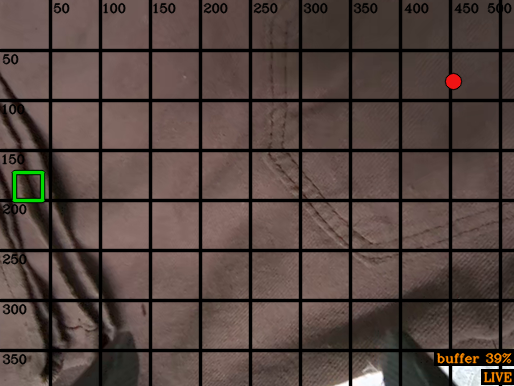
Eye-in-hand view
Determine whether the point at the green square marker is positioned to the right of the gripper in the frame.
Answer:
No.
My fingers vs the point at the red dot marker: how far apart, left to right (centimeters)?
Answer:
Right 7.4 cm.
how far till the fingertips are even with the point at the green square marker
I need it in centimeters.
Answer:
11.1 cm.
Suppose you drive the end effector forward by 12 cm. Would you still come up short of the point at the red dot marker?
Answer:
No.
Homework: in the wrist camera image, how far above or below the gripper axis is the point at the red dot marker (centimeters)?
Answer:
Up 4.8 cm.
